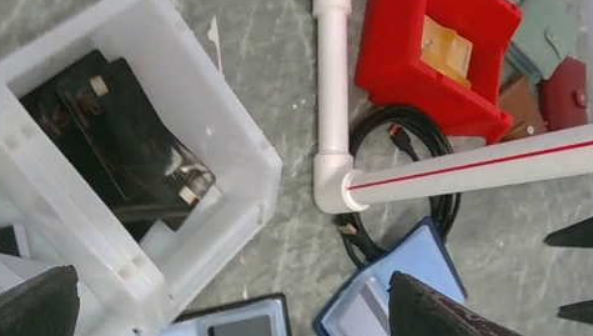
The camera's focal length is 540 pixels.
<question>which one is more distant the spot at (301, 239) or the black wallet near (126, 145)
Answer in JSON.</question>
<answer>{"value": "spot at (301, 239)"}</answer>
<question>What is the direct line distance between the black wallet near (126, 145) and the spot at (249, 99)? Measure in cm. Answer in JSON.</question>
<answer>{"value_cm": 12.0}</answer>
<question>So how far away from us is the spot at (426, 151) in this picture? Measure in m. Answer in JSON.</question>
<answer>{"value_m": 0.565}</answer>
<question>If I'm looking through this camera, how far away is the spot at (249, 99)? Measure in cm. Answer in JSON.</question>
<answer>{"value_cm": 44.4}</answer>
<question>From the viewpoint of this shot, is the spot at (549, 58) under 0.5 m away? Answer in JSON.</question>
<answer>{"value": false}</answer>
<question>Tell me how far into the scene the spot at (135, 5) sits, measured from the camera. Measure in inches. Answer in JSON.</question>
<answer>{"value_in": 12.6}</answer>
